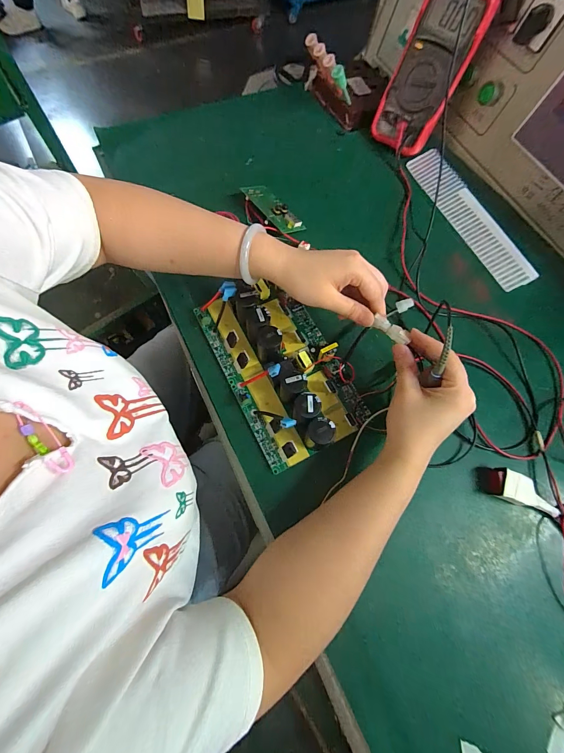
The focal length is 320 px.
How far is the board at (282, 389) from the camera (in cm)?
39.1
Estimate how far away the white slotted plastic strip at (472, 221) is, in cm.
51.2
